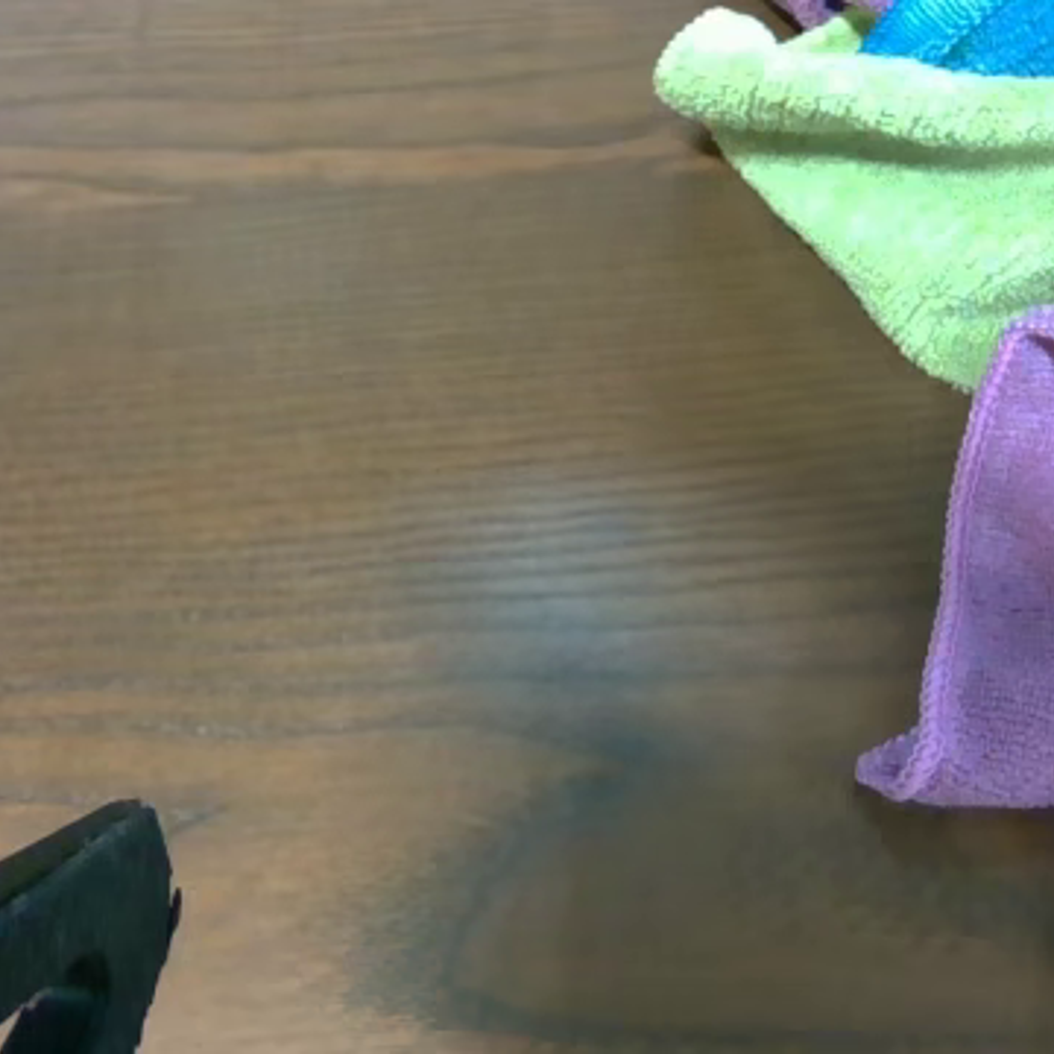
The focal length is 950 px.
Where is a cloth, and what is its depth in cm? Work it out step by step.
Position in the image: (991, 194)
Edges: (901, 346), (962, 75)
Apparent span = √((962 − 901)² + (346 − 75)²) = 278 px
True span ≈ 6.4 cm
Distance from the camera = focal length × true span / apparent span = 950 × 6.4 / 278 = 21.9 cm
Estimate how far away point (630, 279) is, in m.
0.264
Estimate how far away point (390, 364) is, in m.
0.248
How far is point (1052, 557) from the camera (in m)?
0.191
